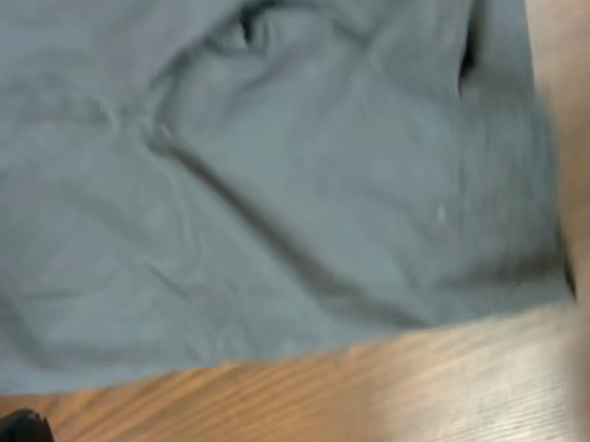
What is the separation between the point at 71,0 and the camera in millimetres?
411

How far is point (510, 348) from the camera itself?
0.372m

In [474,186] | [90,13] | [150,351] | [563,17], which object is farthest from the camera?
[150,351]

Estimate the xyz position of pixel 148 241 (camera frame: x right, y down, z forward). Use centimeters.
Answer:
(-10.6, 1.5, 43.8)

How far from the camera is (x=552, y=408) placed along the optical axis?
372 mm

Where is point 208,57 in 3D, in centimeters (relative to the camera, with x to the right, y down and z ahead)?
(-5.6, -10.8, 39.3)

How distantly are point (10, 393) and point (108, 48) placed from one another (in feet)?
0.972

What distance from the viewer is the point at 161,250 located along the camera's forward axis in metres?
0.436

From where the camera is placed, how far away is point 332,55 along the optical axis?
0.367 meters

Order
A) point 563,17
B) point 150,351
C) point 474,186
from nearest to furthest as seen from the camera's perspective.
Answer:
point 563,17 < point 474,186 < point 150,351

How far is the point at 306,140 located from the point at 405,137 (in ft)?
0.210

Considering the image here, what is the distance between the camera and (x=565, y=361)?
1.190 feet

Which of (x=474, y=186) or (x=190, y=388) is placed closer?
(x=474, y=186)

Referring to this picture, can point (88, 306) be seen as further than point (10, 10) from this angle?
Yes

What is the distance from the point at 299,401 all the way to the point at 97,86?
267 millimetres

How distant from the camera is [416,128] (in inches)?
14.25

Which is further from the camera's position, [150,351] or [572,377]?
[150,351]

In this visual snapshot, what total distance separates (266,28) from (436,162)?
0.449 ft

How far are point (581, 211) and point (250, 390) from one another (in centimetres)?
26.2

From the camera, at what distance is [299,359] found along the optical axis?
0.423 metres

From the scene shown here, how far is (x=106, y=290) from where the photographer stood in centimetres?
45.8

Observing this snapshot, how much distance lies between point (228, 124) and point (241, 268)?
99 mm

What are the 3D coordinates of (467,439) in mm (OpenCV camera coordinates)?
(118, 149, 395)
